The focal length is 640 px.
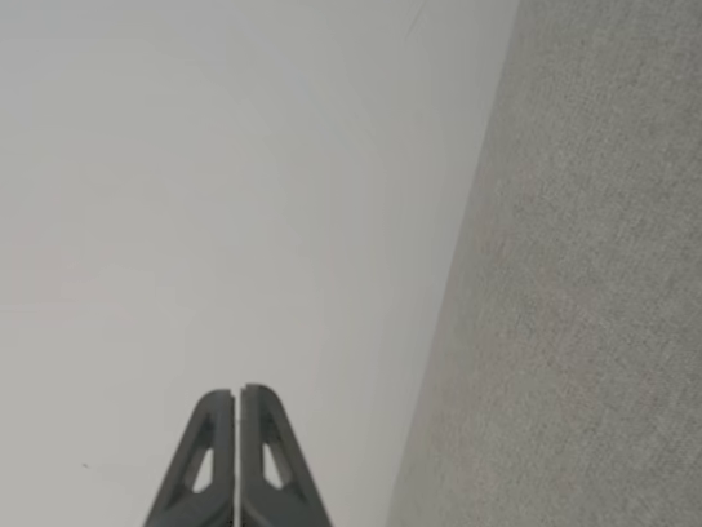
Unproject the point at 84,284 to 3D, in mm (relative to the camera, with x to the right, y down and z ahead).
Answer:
(-262, 21, 601)

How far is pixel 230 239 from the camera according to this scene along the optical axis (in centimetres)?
61.1

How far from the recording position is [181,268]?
0.613 m

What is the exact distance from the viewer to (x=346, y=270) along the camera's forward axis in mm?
647

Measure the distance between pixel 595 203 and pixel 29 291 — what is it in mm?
525

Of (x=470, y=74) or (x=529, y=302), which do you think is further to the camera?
(x=470, y=74)

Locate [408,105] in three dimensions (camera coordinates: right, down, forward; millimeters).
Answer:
(47, -137, 585)

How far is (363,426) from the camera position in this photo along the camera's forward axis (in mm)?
737

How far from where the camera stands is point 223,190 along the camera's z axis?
58.9 centimetres

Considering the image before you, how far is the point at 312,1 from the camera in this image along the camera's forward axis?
0.535m

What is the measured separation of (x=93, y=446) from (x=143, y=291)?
0.212m

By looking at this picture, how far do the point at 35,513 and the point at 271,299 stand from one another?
1.343 feet

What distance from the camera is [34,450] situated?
675mm

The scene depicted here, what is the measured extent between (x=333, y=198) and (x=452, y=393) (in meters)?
0.260

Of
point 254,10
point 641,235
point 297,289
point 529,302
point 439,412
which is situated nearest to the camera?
point 641,235

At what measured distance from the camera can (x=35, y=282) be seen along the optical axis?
0.590 metres

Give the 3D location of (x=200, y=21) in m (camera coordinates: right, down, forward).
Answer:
(-0.123, -0.199, 0.523)

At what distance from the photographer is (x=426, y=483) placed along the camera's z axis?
44.3cm

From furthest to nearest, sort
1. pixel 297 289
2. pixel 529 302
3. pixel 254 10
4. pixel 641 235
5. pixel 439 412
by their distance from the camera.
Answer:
pixel 297 289
pixel 254 10
pixel 439 412
pixel 529 302
pixel 641 235

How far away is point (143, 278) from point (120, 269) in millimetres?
24

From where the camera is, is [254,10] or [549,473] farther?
[254,10]

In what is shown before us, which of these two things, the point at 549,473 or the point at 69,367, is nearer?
the point at 549,473

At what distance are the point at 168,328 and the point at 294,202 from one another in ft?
0.608
